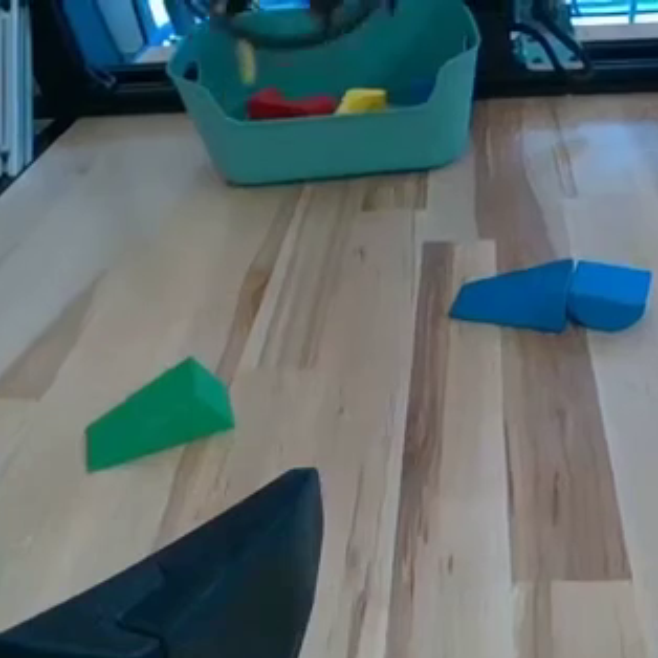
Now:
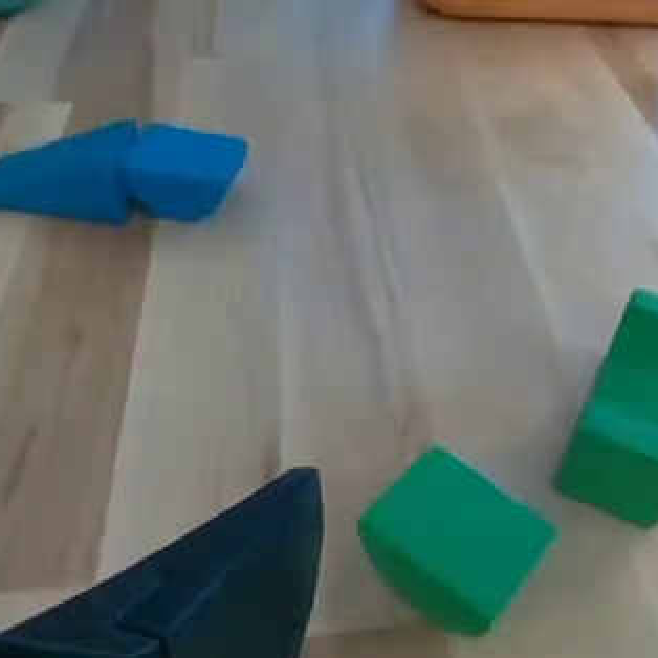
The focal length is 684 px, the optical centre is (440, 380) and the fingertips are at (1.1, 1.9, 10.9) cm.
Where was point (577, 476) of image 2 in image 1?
out of view
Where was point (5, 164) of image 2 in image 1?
[471, 289]
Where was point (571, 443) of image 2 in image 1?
out of view
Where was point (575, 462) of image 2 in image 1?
out of view
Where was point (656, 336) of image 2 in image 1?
out of view
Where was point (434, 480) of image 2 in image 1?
out of view
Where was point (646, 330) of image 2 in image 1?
out of view
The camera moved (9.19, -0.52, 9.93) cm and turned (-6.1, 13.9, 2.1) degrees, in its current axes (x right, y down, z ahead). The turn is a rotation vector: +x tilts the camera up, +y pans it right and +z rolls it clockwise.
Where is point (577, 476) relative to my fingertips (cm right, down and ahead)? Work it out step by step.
Same point in image 1: out of view, so can't triangulate
Depth ≈ 18.3 cm
Right of the camera = (x − centre x) × depth ÷ focal length = (577 − 440) × 18.3 ÷ 684 = 3.7 cm
Down from the camera = (y − centre y) × depth ÷ focal length = (476 − 380) × 18.3 ÷ 684 = 2.6 cm
From the fingertips = (right, down, depth) − fingertips = (3.7, 2.6, 18.3) − (1.1, 1.9, 10.9) = (2.6, 0.7, 7.4) cm
Is that point where the fingertips would close? no
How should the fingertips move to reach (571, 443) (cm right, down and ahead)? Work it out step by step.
Same point in image 1: out of view, so can't triangulate
Depth ≈ 18.3 cm
Right of the camera = (x − centre x) × depth ÷ focal length = (571 − 440) × 18.3 ÷ 684 = 3.5 cm
Down from the camera = (y − centre y) × depth ÷ focal length = (443 − 380) × 18.3 ÷ 684 = 1.7 cm
From the fingertips = (right, down, depth) − fingertips = (3.5, 1.7, 18.3) − (1.1, 1.9, 10.9) = (2.4, -0.2, 7.4) cm
Is that point where the fingertips would close? no
